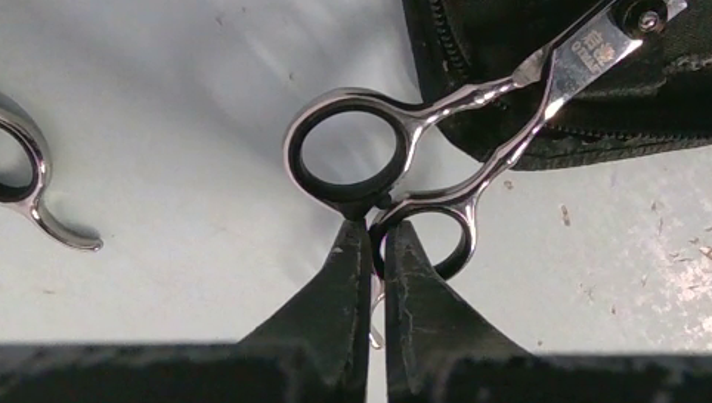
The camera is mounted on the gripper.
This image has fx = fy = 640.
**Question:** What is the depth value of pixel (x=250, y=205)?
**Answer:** About 163 mm

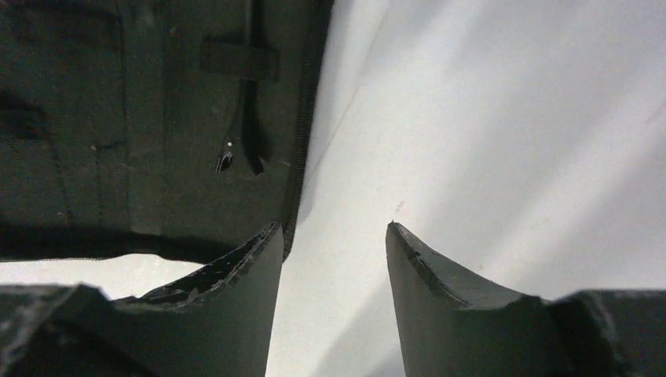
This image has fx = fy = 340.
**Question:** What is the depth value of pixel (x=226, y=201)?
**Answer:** About 214 mm

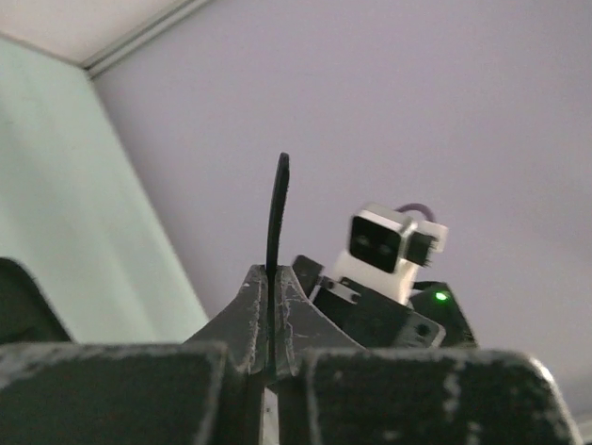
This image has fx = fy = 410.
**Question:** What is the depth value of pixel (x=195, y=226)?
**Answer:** About 826 mm

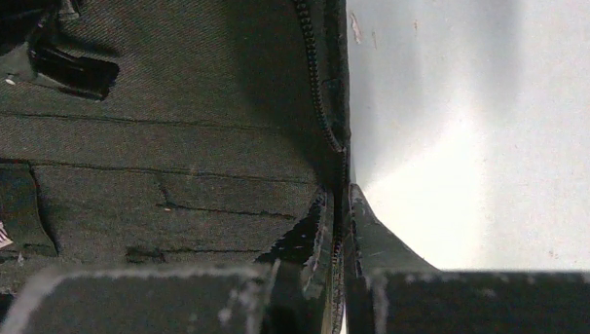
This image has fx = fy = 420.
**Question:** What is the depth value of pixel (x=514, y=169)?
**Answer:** About 133 mm

